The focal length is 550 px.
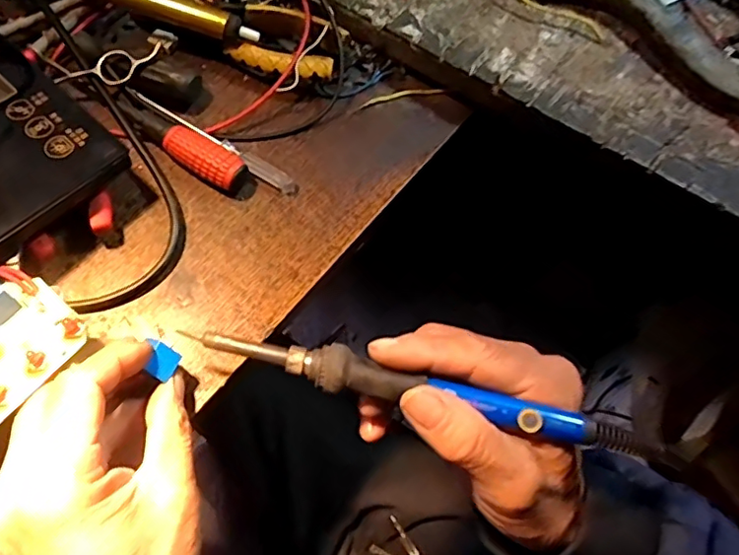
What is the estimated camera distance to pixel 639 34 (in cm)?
40.3

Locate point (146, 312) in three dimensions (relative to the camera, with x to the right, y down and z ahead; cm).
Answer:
(-12.9, 2.1, 30.5)

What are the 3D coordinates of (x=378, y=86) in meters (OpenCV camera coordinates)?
(0.005, -0.139, 0.397)

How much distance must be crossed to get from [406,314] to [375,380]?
2.772 feet

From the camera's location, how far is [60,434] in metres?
0.211

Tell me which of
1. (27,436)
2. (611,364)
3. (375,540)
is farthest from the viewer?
(611,364)

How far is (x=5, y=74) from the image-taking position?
0.982 ft

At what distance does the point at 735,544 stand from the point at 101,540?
0.325m

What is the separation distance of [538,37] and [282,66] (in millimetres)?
179

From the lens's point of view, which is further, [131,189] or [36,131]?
[131,189]

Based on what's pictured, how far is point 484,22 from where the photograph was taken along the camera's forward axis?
1.291 feet

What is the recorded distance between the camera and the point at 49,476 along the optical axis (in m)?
0.201

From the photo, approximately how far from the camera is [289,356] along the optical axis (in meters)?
0.266

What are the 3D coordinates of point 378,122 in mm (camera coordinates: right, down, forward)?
(5, -109, 385)

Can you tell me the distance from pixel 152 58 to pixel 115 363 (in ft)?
0.689

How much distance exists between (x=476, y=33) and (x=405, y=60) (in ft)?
0.164

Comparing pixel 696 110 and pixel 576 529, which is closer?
pixel 576 529

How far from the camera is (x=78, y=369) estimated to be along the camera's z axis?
8.92 inches

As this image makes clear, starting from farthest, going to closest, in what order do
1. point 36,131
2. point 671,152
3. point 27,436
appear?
point 671,152 → point 36,131 → point 27,436

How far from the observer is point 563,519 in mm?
287

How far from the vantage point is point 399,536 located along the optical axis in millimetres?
528

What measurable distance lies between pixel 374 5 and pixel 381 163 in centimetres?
11.7
